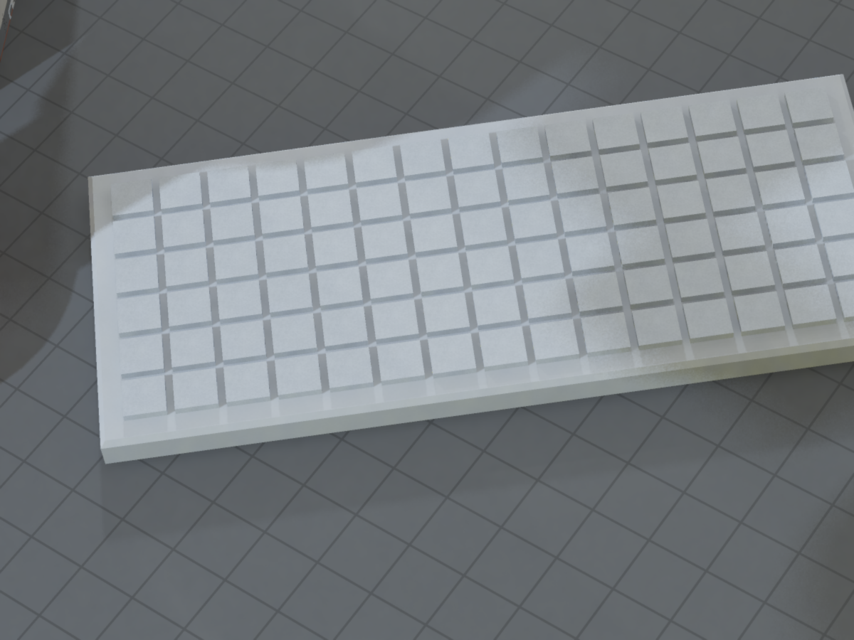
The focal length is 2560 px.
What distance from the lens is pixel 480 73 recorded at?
104.2cm

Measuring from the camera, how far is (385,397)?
933 millimetres

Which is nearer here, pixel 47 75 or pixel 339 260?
pixel 339 260

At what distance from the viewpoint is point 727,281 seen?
95.3cm

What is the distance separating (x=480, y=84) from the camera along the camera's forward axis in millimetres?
1039

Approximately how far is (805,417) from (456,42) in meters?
0.230

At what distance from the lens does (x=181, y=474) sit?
93.7cm

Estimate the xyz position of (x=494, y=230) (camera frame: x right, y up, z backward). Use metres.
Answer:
(0.026, 0.034, -0.972)

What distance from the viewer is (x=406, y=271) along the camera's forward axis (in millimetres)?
963

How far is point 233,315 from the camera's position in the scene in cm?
95.7

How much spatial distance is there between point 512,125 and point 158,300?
0.157 m

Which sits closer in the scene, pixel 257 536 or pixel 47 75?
pixel 257 536

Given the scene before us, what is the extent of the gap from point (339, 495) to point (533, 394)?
80mm

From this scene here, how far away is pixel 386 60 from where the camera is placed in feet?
3.445

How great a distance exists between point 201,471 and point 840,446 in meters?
0.232

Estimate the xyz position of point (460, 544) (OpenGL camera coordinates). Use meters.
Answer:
(0.012, -0.080, -0.911)

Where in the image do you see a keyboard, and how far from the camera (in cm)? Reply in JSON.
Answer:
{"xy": [473, 268], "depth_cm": 96.2}
